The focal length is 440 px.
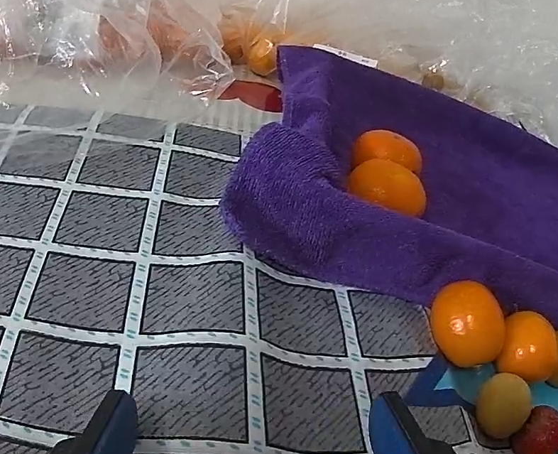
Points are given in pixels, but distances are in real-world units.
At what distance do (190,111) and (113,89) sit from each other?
0.049m

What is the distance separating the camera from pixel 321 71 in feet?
0.960

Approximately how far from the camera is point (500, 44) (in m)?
0.396

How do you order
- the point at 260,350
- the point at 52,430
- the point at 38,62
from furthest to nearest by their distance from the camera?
the point at 38,62 > the point at 260,350 > the point at 52,430

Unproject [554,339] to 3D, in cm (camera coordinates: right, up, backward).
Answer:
(12.2, -4.5, -16.0)

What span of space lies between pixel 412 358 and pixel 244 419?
7.6cm

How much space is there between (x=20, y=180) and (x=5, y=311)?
7.8cm

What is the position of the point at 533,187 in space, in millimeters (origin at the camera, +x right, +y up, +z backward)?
(220, 40, -332)

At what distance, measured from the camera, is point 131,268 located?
0.532 ft

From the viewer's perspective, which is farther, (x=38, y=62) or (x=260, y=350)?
(x=38, y=62)

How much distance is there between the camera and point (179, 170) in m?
0.215

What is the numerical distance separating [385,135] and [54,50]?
0.208m

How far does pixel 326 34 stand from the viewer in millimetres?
367

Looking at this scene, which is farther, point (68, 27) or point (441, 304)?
point (68, 27)

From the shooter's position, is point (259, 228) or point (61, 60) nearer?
point (259, 228)

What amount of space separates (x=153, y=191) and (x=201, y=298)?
69mm

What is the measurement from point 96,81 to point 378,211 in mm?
181

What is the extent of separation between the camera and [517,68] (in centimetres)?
39.1

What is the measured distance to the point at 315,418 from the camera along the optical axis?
0.437ft

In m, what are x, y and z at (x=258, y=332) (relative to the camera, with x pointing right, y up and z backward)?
(-0.007, -0.037, -0.150)

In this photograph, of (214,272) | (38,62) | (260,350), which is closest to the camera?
(260,350)

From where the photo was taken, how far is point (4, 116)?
0.205 metres

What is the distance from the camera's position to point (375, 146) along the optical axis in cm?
23.2
